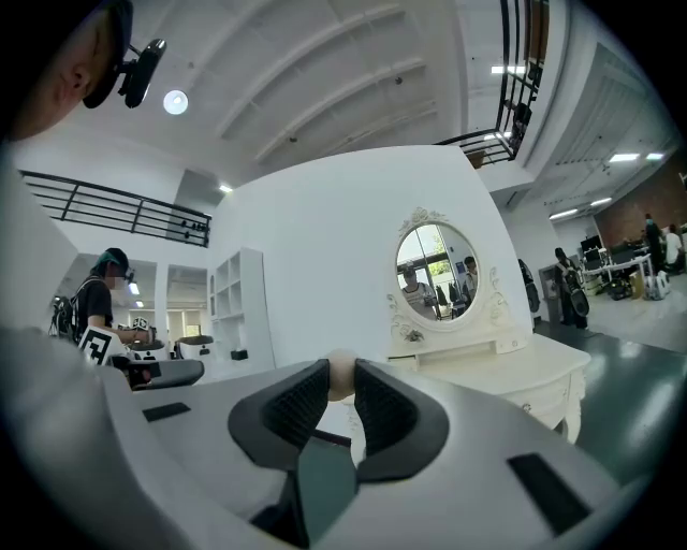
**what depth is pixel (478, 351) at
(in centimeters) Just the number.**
62.0

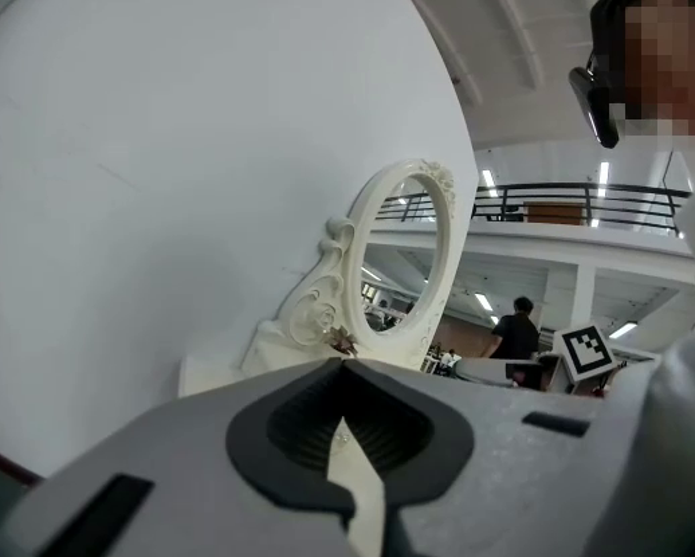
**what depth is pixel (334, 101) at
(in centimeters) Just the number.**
41.1

